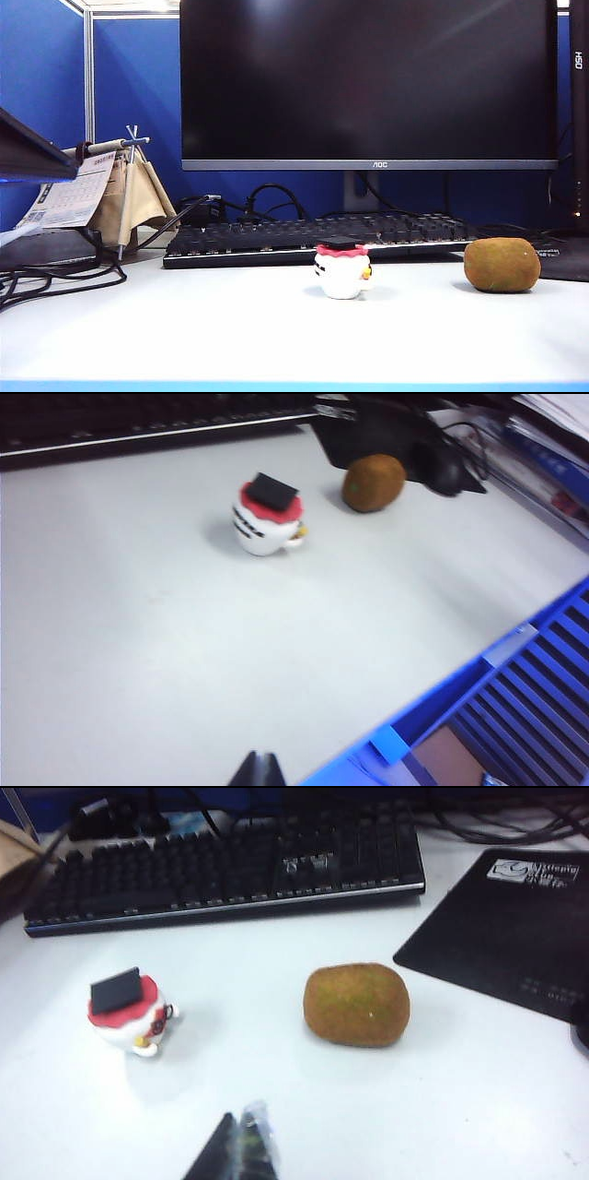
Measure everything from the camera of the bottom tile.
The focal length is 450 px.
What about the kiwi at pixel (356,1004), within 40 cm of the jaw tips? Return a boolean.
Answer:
True
